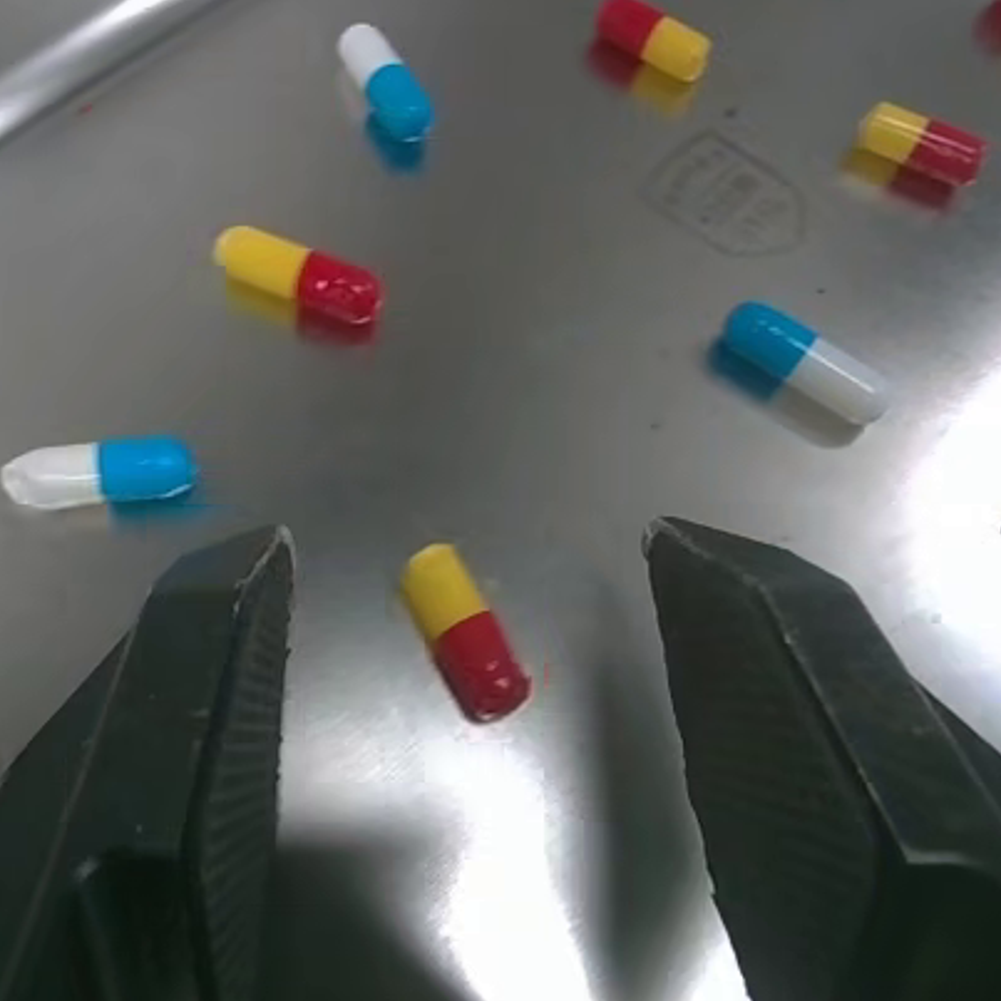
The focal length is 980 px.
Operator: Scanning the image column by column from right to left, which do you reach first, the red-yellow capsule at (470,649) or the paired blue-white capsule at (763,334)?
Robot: the paired blue-white capsule
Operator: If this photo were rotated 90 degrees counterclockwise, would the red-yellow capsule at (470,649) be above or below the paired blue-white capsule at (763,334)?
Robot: below
